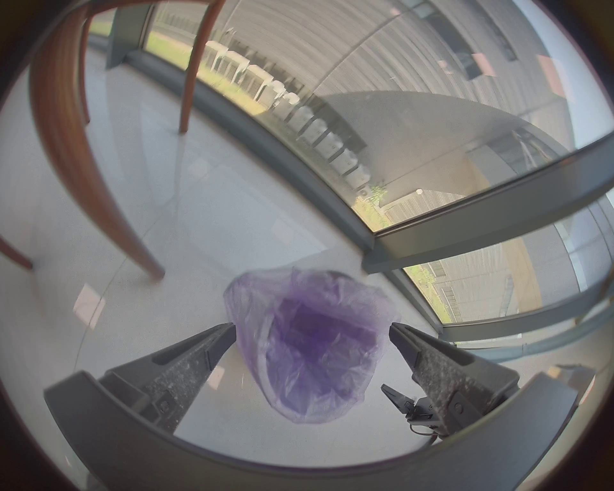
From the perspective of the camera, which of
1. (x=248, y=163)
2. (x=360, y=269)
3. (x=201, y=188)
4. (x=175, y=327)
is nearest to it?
(x=175, y=327)

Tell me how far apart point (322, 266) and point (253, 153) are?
0.439 metres

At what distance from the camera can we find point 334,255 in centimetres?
59.5

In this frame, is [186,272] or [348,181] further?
[348,181]

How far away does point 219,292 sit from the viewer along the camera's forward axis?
13.36 inches

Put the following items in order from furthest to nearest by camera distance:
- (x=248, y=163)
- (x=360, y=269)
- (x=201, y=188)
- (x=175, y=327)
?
(x=360, y=269)
(x=248, y=163)
(x=201, y=188)
(x=175, y=327)

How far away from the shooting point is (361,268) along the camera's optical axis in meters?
0.673

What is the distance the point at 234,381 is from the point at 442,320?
1669mm

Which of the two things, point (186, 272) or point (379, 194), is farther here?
point (379, 194)

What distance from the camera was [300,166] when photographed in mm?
543

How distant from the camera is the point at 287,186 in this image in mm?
549

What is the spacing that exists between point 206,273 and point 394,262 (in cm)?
58.6

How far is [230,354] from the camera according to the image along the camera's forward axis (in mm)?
317

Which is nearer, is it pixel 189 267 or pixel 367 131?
pixel 189 267

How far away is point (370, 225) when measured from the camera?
2.225 ft

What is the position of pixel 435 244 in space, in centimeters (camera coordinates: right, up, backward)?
(40.5, 0.5, -44.4)

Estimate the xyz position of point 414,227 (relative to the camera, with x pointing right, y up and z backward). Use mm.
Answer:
(395, 65, -542)

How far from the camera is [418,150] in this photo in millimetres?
396

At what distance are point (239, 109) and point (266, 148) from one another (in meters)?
0.188

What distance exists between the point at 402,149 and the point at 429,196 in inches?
7.80

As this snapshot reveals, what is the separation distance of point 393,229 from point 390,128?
37.9 centimetres

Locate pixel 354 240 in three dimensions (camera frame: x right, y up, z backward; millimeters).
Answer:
(196, 19, -659)

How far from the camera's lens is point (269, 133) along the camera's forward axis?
49.7cm
